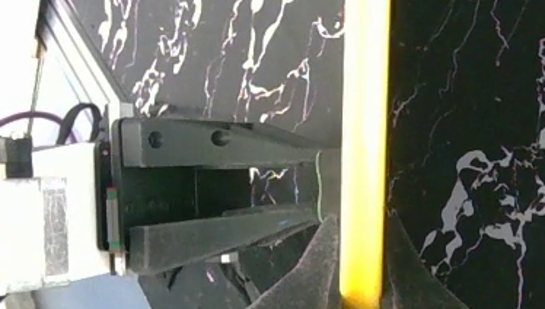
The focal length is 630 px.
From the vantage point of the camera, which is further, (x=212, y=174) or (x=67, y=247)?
(x=212, y=174)

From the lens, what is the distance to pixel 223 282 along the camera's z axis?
0.536 metres

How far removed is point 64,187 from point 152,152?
0.039 metres

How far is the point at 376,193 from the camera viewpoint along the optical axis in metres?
0.092

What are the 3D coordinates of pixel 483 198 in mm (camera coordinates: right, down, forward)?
(108, 23, 313)

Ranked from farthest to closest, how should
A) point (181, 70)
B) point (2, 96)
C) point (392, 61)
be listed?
point (2, 96), point (181, 70), point (392, 61)

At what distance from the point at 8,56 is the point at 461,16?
26.51 inches

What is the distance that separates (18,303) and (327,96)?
0.699 metres

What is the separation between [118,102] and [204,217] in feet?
1.193

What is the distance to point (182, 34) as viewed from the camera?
554 mm

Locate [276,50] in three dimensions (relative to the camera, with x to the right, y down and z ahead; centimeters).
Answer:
(0.4, -7.3, 44.7)

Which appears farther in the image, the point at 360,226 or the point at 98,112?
the point at 98,112

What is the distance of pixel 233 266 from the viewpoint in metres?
0.520

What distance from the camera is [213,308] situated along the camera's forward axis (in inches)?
21.70

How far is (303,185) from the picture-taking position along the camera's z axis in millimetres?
423

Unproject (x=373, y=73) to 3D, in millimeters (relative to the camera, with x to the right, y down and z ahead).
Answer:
(15, -12, 90)

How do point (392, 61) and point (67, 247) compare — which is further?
point (392, 61)

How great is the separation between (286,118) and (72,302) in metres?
0.517

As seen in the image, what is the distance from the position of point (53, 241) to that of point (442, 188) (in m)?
0.191

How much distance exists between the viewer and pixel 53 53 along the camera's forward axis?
0.826 metres

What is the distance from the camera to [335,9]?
39.4 centimetres

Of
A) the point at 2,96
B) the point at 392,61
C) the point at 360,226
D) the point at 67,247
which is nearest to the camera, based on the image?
the point at 360,226

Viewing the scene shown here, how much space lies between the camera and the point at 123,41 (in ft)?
2.147
